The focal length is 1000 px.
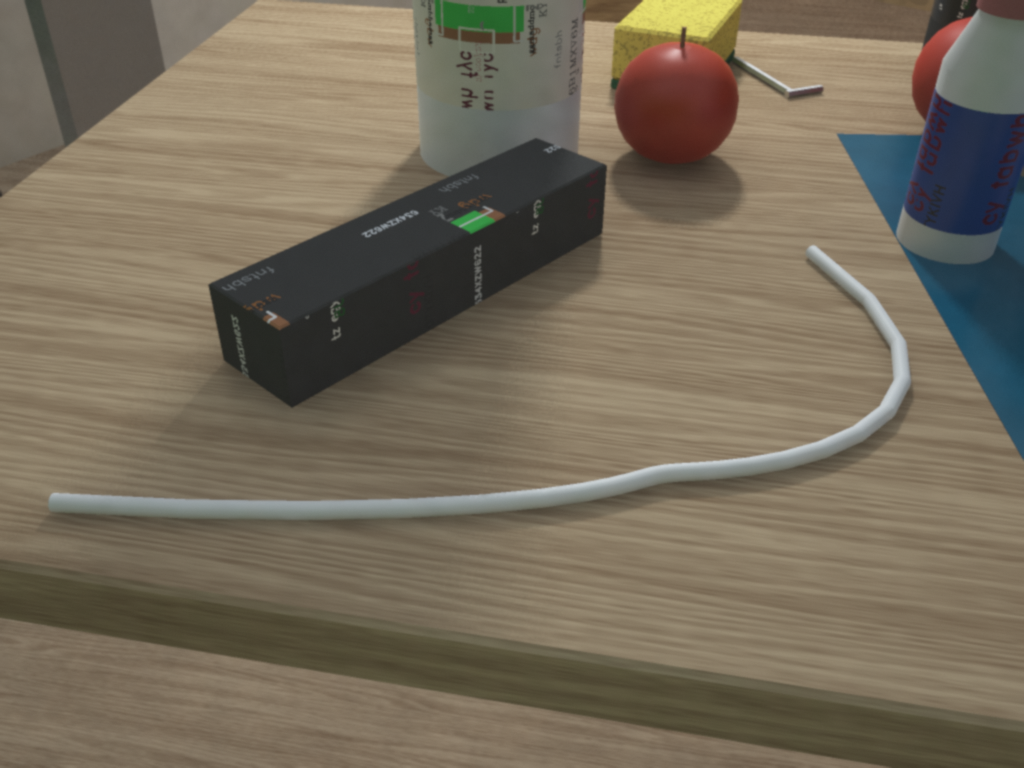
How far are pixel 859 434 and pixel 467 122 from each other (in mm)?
257

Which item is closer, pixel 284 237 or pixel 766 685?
pixel 766 685

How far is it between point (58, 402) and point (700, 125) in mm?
327

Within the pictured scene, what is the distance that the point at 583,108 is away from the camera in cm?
60.5

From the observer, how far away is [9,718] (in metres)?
1.268

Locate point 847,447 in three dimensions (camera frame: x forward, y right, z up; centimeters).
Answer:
(35.4, 11.9, -2.2)

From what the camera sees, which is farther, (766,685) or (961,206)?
(961,206)

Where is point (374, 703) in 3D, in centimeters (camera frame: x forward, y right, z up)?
(129.0, -17.7, -41.1)

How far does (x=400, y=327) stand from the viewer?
1.309 feet

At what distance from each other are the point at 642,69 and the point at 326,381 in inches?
9.76

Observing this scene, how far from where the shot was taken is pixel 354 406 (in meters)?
0.374

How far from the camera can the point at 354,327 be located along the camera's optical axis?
1.244 feet

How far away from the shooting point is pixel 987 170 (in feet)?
1.416

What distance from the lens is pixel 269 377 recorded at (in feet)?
1.226

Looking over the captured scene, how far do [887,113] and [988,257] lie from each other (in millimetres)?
173

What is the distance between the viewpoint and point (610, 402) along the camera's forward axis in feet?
1.238
